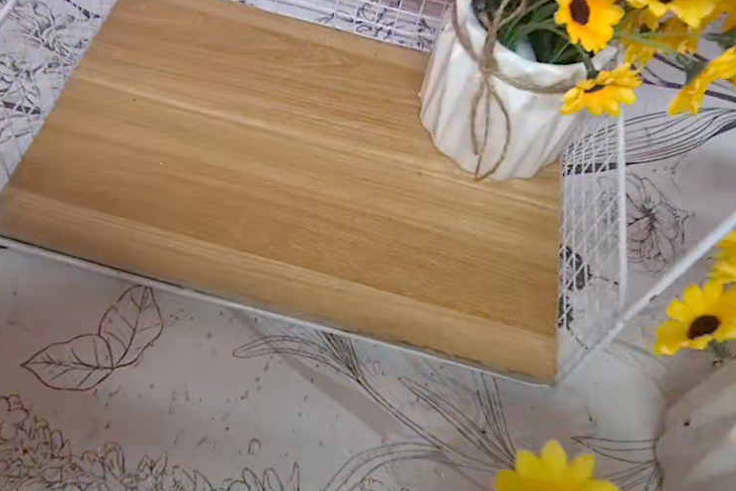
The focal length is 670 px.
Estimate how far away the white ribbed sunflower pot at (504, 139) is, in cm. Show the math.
True size ≈ 8.7 cm
Edges: (432, 50), (564, 146)
Size in the image = sqrt((564 - 432)^2 + (146 - 50)^2) = 163 px
Depth = focal length * true size / size in the image = 670 * 8.7 / 163 = 35.8 cm
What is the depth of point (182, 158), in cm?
36.8
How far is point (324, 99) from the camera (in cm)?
40.7
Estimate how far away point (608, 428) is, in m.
0.330
